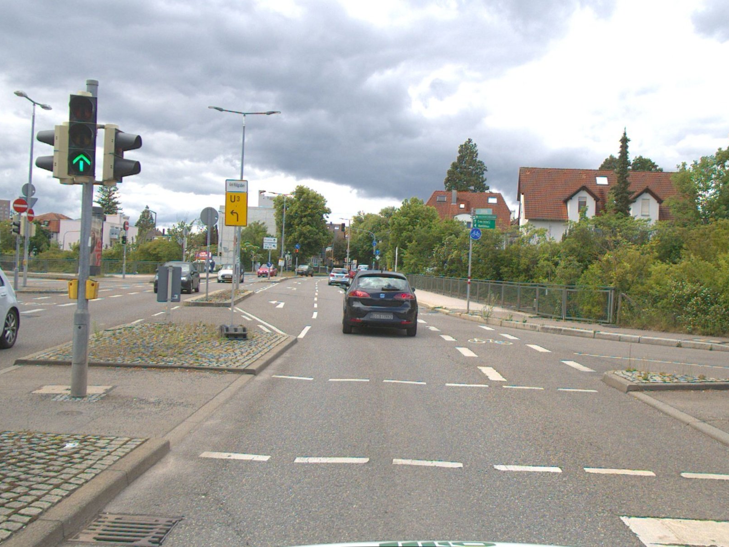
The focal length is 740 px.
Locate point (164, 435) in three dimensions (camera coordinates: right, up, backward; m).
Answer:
(-1.73, -1.34, -6.47)

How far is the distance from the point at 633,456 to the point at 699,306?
14700 millimetres

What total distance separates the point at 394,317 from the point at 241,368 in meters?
6.46

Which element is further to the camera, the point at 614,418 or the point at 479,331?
the point at 479,331

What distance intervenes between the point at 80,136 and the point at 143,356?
3929 mm

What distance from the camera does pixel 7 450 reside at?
5.49 meters

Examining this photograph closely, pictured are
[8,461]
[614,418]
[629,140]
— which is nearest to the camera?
[8,461]

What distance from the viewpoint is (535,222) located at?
6660 centimetres

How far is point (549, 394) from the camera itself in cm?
926

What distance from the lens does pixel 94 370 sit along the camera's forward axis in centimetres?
992

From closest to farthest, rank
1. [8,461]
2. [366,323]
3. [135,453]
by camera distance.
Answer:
[8,461] < [135,453] < [366,323]

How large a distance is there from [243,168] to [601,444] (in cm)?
3066

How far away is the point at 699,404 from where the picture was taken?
8741mm

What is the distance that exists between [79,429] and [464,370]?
6.18 metres

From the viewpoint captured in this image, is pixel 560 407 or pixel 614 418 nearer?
pixel 614 418

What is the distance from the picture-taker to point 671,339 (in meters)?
17.3

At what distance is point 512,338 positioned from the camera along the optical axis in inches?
697

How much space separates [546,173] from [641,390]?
64.4m

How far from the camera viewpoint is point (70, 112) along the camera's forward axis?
7680mm

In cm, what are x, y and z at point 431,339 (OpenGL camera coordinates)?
(148, -140, -1620)

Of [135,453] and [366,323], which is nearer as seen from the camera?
[135,453]

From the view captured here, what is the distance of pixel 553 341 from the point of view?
56.8ft

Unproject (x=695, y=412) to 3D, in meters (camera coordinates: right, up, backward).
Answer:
(3.74, -1.50, -8.16)
